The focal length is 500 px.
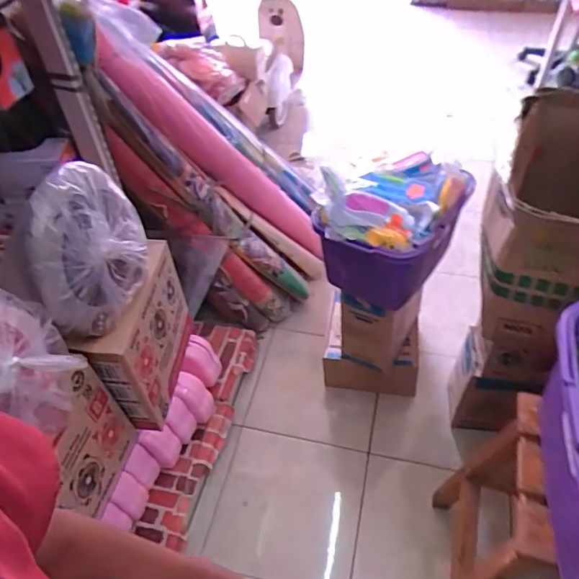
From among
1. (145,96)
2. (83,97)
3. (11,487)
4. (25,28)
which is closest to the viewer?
(11,487)

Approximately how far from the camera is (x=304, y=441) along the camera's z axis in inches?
59.92

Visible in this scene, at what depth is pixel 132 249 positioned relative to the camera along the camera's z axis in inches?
32.93

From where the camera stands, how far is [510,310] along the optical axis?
0.96 m

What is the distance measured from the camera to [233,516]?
139.1cm

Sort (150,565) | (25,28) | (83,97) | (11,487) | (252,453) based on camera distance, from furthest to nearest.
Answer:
1. (252,453)
2. (83,97)
3. (25,28)
4. (150,565)
5. (11,487)

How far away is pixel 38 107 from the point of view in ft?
3.86

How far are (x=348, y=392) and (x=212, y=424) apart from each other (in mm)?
443

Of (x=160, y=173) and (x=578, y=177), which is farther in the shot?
(x=160, y=173)

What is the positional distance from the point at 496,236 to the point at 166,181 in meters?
0.88

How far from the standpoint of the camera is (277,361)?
175.8 centimetres

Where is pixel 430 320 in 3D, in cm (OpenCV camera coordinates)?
(46.5, 10.3, 166.4)

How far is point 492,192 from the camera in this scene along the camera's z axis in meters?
0.98

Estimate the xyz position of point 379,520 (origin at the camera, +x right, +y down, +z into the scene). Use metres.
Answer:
(0.248, 0.633, 1.381)

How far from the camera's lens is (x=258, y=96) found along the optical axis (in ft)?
7.51

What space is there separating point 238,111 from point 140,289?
1417mm

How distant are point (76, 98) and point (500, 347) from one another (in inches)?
45.49

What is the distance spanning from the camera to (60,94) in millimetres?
1155

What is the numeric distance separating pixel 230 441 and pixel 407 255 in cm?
78.4

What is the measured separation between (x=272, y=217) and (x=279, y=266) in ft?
0.58

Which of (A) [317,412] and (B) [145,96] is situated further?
(A) [317,412]

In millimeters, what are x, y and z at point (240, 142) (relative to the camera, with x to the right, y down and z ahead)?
(-158, -469, 1611)

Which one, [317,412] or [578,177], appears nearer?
[578,177]
